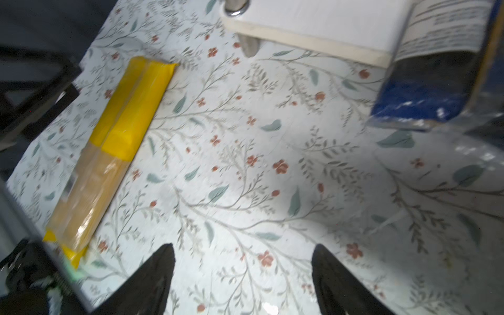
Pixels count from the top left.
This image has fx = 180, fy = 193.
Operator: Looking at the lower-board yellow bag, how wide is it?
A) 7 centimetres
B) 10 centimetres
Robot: A)
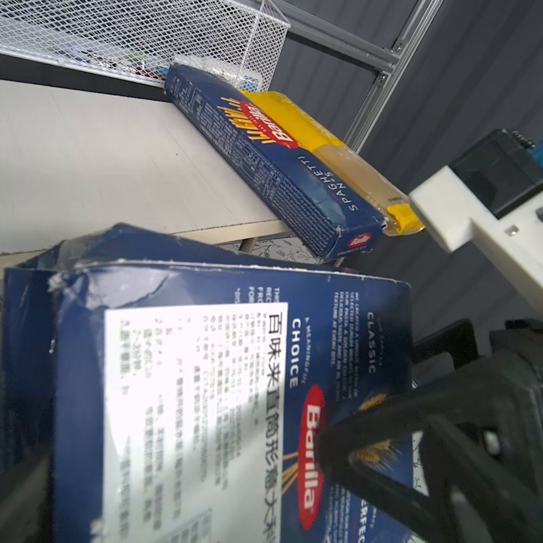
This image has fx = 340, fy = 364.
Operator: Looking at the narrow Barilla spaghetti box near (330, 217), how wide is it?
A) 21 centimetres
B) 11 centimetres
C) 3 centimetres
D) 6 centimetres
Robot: D)
